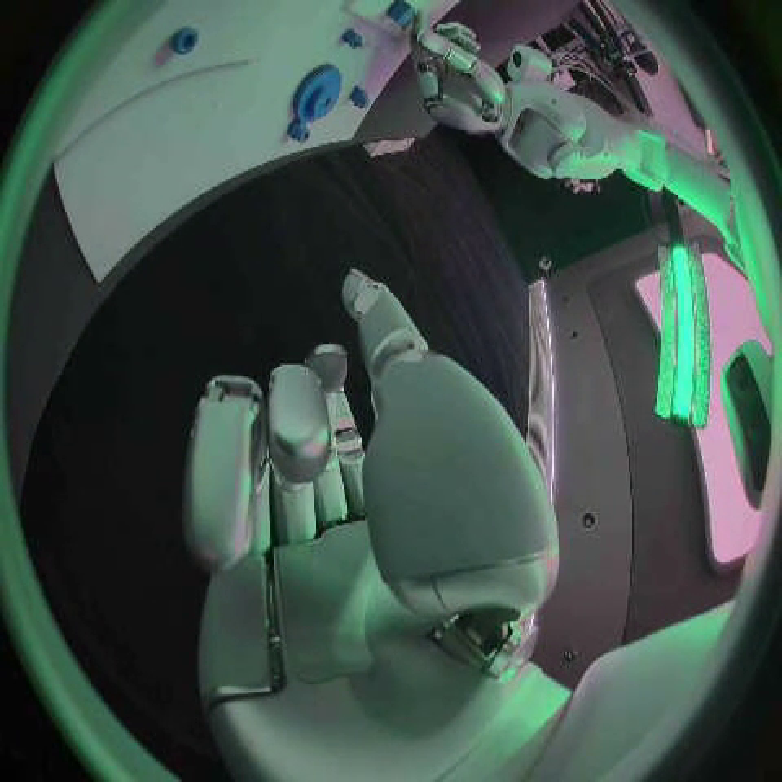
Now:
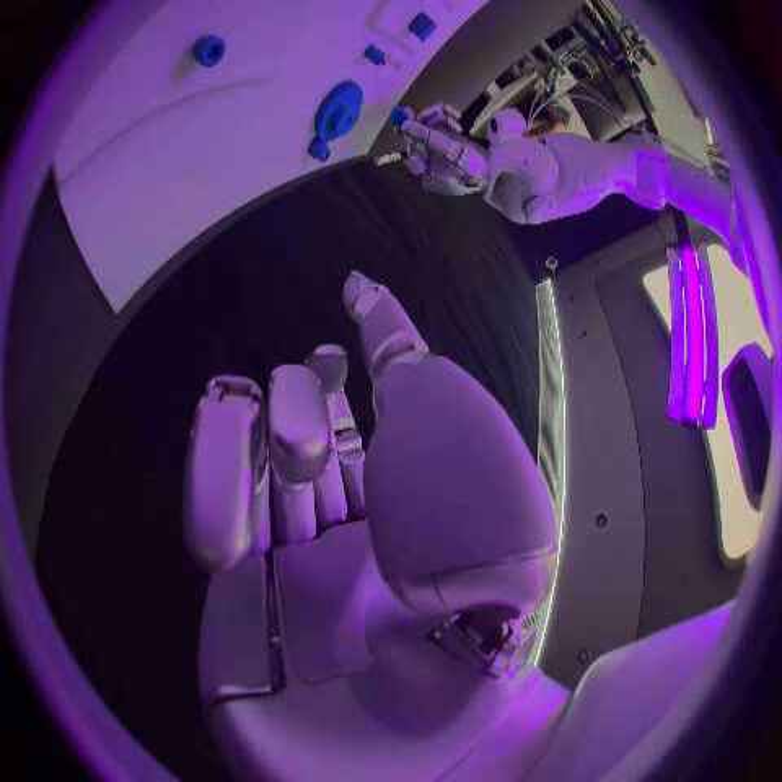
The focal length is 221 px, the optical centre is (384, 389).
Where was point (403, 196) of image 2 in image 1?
[396, 190]
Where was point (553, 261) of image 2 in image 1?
[546, 262]
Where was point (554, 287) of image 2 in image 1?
[547, 288]
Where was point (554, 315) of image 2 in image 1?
[546, 315]
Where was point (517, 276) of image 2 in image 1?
[510, 276]
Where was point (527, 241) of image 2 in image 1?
[520, 242]
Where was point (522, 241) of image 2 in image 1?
[515, 242]
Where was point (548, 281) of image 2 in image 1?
[541, 281]
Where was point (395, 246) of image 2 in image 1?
[385, 239]
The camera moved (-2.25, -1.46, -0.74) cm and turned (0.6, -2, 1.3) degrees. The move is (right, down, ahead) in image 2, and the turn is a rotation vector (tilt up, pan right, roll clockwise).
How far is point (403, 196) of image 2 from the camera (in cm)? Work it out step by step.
Match in image 1: (396, 190)
Lens distortion: too large to triangulate
Depth: about 96.8 cm
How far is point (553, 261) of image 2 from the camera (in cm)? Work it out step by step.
Match in image 1: (546, 262)
Lens distortion: too large to triangulate
Depth: about 213.8 cm
